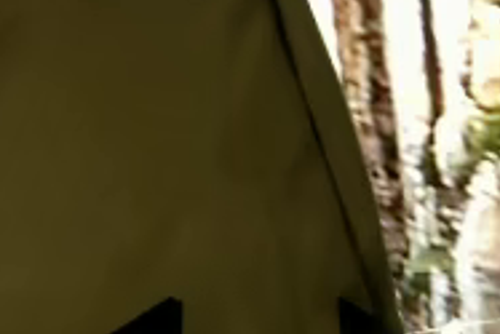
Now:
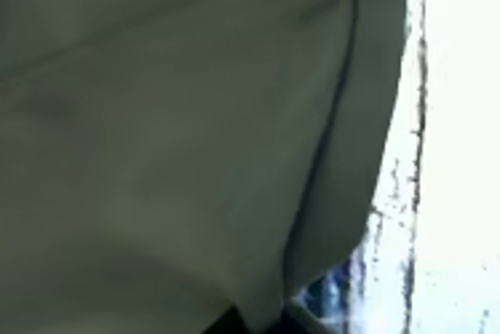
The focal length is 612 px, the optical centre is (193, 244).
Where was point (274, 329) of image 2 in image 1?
on the gripper
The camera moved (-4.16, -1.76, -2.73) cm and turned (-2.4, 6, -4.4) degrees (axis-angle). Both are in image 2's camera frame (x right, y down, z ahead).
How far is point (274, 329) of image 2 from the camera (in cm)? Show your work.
In image 1: it moves with the camera, so can't triangulate
Depth ≈ 14.5 cm
